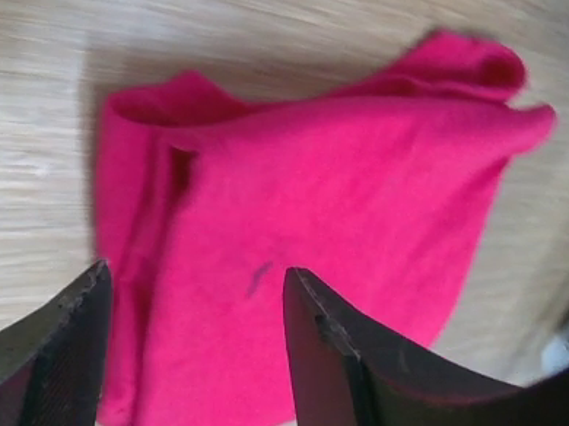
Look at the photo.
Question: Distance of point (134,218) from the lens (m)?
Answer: Looks like 0.226 meters.

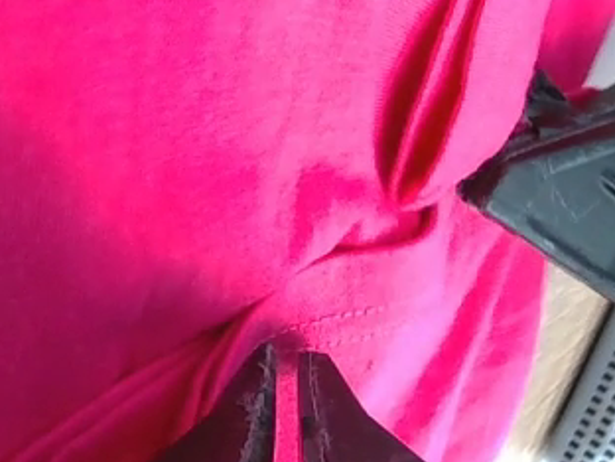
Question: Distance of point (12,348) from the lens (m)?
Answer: Looks like 0.114 meters.

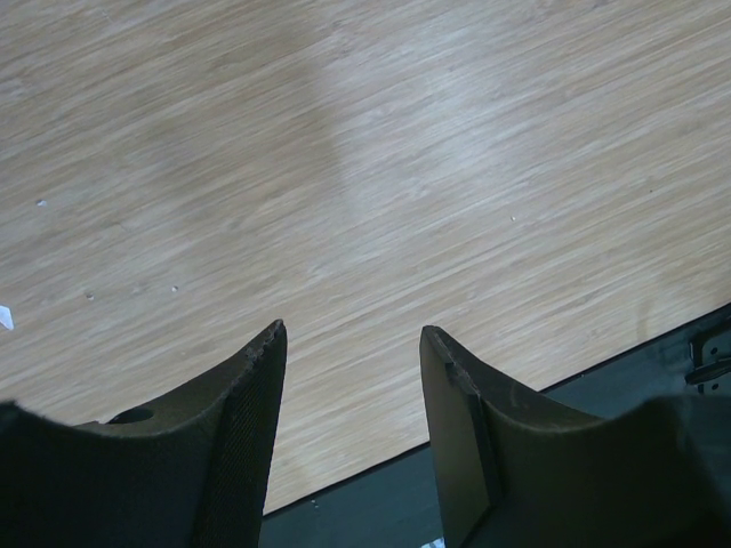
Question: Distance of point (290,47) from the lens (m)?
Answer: Looks like 0.218 meters.

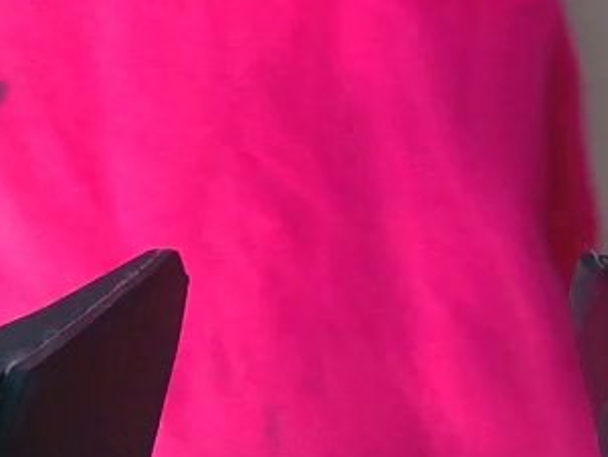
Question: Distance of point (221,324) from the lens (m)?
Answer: Looks like 0.233 meters.

